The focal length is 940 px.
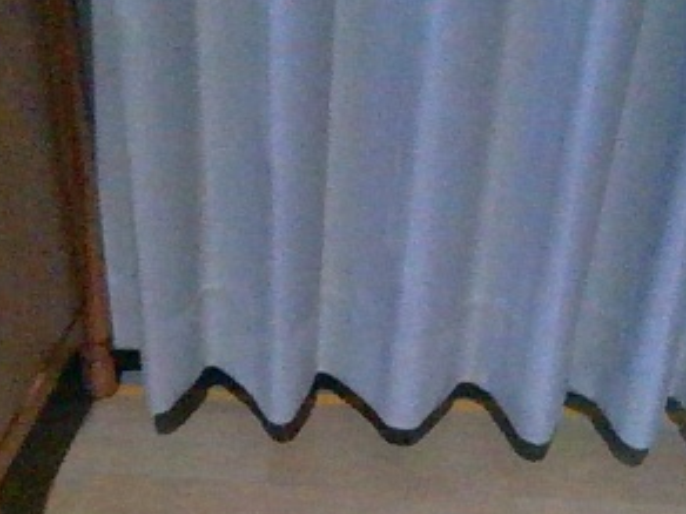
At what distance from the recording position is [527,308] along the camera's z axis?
0.940 m

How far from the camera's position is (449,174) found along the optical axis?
87.7 centimetres

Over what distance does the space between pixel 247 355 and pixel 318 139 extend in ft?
0.861

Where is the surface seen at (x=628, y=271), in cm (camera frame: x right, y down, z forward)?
(27.4, 1.5, 91.9)

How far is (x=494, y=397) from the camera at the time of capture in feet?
3.314

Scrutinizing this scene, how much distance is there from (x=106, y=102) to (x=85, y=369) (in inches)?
13.17

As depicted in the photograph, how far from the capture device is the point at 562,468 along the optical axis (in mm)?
1000

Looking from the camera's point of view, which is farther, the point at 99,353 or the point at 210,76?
the point at 99,353

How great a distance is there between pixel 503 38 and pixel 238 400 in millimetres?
516

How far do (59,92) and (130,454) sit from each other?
1.290ft

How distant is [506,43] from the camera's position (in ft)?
2.814

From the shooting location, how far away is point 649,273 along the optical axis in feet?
2.944

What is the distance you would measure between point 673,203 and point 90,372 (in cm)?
65.1

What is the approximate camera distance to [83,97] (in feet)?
2.951

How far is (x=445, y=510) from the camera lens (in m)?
0.934

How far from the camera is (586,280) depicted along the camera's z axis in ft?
3.129

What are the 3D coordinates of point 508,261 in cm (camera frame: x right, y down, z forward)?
(16.2, 0.7, 93.7)

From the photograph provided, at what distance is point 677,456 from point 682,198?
33.5 cm

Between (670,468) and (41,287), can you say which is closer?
(41,287)

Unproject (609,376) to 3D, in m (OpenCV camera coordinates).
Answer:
(0.274, 0.125, 0.968)

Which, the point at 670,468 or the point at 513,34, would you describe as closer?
the point at 513,34
